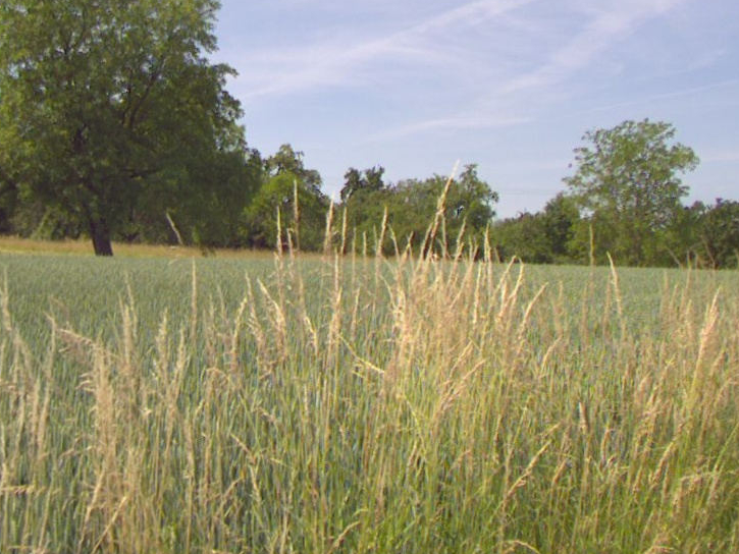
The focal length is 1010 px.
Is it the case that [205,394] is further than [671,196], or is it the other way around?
[671,196]

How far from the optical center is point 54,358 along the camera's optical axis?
5475 mm

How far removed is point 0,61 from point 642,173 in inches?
1964

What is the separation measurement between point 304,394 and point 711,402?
174cm

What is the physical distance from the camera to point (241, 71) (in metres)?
48.4

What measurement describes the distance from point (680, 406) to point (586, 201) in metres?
77.8

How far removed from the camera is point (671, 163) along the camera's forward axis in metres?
79.8

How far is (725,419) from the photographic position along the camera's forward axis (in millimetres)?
5059

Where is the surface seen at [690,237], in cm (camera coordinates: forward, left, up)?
(7959, -2207, 274)

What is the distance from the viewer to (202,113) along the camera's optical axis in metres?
51.5

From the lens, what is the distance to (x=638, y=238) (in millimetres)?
80955

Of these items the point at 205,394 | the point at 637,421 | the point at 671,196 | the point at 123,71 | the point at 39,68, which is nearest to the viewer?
the point at 205,394

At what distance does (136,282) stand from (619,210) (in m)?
73.8

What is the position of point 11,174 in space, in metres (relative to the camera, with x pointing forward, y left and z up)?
(46.33, 17.02, 4.78)

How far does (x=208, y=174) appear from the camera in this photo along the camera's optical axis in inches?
1922

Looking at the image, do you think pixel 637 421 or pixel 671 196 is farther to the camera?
pixel 671 196

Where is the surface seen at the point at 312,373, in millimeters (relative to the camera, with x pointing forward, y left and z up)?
(5517, 316, -496)

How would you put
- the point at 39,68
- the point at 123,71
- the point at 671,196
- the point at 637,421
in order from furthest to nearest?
the point at 671,196 > the point at 123,71 > the point at 39,68 > the point at 637,421

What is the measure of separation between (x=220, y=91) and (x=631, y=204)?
142 feet

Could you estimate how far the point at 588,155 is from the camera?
8305cm

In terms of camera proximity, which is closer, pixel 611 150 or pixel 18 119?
pixel 18 119

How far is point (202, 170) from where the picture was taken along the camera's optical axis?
4862 cm

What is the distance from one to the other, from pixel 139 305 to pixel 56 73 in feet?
128
